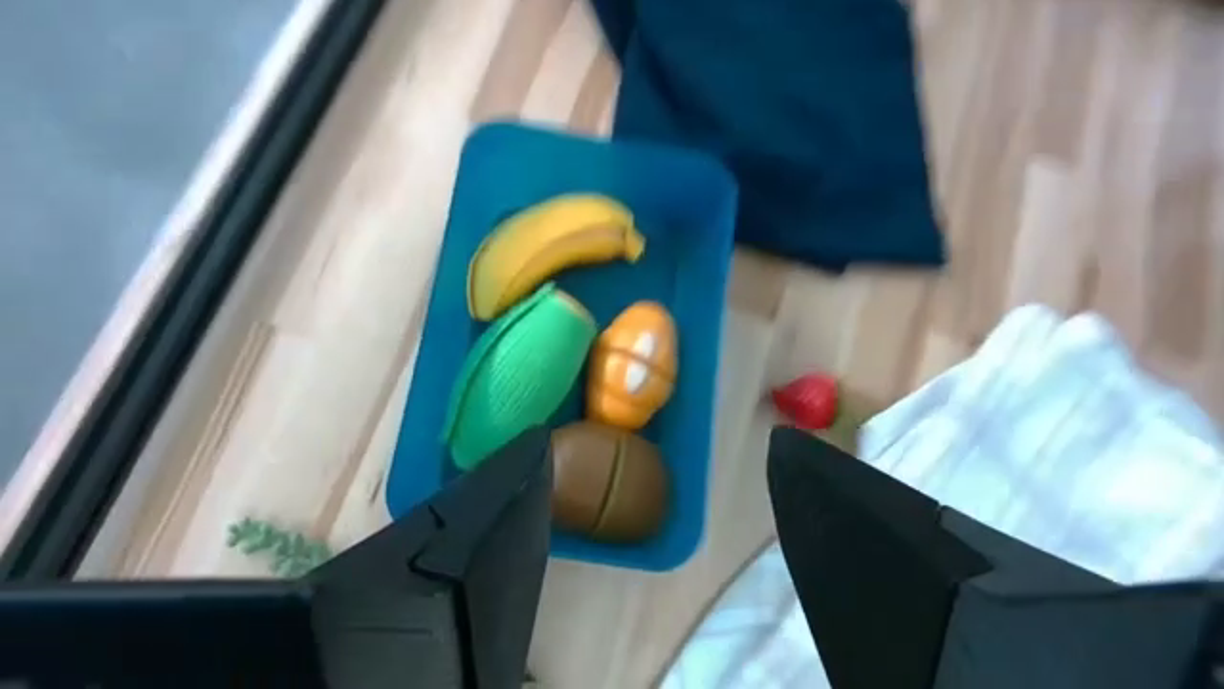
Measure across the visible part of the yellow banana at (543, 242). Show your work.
Actual size ≈ 3.8 cm
Endpoints: (529, 206), (556, 273)
Apparent size = √((556 − 529)² + (273 − 206)²) = 72 px
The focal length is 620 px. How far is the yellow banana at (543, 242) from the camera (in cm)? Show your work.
Depth = focal length × actual size / apparent size = 620 × 3.8 / 72 = 32.7 cm
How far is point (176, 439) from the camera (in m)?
0.29
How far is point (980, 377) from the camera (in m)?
0.33
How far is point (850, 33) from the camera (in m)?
0.40
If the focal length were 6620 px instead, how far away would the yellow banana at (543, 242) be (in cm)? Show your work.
Depth = focal length × actual size / apparent size = 6620 × 3.8 / 72 = 349.4 cm
